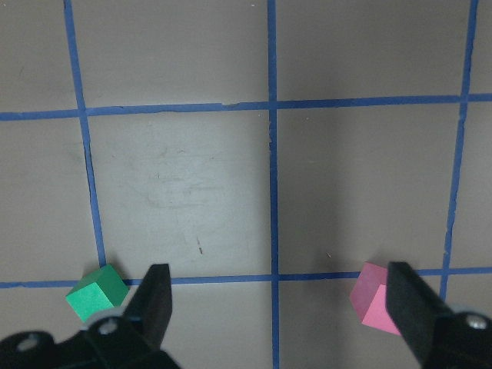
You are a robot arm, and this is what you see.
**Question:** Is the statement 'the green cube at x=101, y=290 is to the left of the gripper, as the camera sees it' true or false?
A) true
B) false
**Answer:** A) true

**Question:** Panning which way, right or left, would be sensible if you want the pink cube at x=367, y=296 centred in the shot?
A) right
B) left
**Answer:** A) right

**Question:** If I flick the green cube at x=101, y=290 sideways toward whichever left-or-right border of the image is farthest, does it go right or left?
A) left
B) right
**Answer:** B) right

